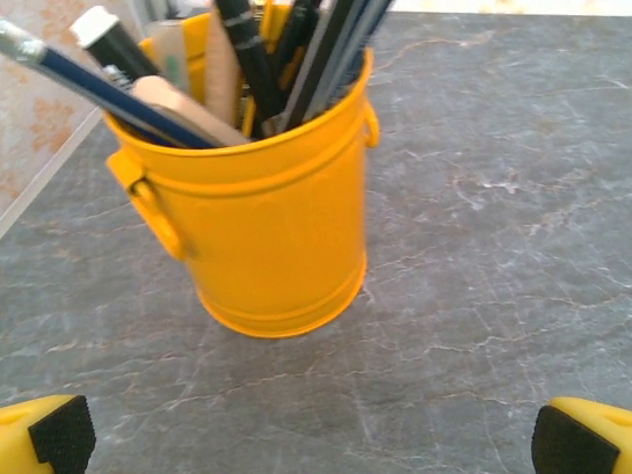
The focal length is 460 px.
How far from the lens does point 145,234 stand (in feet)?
0.886

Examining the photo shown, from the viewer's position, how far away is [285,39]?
6.86 inches

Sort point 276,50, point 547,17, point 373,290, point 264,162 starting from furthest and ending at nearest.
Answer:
point 547,17 > point 373,290 > point 276,50 > point 264,162

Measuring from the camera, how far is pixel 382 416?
19.2cm

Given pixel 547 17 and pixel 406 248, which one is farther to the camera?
pixel 547 17

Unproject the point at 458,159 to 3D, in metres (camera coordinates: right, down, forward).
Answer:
(0.090, -0.049, 0.290)

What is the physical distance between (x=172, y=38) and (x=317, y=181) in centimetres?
8.5

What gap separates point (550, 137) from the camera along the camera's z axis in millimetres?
295

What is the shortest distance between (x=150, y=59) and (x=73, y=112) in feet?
0.976

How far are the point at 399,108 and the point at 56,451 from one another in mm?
299

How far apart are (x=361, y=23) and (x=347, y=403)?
15.0 cm

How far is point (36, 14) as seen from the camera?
364mm

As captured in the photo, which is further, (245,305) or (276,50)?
(245,305)

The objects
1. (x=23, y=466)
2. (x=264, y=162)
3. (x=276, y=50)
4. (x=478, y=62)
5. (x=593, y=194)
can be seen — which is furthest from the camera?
(x=478, y=62)

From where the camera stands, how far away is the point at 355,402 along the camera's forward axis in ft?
0.644

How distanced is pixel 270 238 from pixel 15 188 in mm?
303

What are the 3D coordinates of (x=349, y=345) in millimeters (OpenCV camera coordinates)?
(16, 51, 214)

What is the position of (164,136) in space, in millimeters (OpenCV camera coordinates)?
(-47, -31, 140)

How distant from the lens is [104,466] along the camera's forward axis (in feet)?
0.614

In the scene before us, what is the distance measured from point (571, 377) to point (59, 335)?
245 mm

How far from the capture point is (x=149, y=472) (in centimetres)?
18.4

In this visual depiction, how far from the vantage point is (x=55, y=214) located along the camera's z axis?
28.8 centimetres

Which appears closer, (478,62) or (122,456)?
(122,456)
